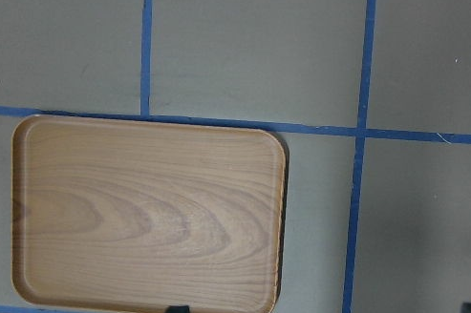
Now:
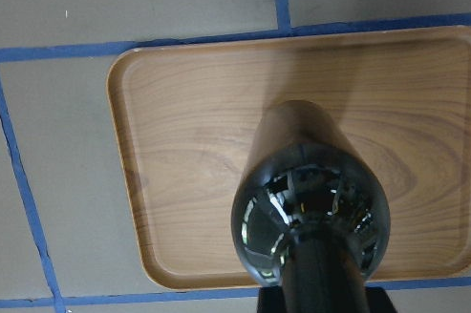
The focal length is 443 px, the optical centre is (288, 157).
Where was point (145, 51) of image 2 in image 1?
[44, 116]
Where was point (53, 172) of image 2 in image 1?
out of view
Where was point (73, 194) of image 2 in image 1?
out of view
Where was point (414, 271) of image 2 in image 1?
out of view
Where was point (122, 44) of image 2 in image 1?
[31, 110]
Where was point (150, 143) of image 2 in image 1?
[37, 183]
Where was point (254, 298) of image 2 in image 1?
out of view
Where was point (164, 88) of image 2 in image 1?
[55, 144]
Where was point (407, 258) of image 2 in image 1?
[221, 304]
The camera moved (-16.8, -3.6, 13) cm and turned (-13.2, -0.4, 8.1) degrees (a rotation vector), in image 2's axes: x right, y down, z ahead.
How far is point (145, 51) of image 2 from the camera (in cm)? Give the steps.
In image 1: (44, 116)
Lens distortion: small
Without the rotation = (44, 116) rotated by (13.2, 0.4, -8.1) degrees = (28, 46)
Parallax in x = 28 − 145 = -117 px
Pixels from centre = 28 − 288 = -260 px
Depth = (focal length × move right − pixels from centre × move ahead) / parallax = (443 × (-16.8) − (-260) × 13) / (-117) = (-7442.4 − (-3380)) / (-117) = -4062.4 / (-117) = 34.7 cm
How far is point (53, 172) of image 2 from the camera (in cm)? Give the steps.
In image 1: out of view, so can't triangulate
Depth ≈ 39.1 cm
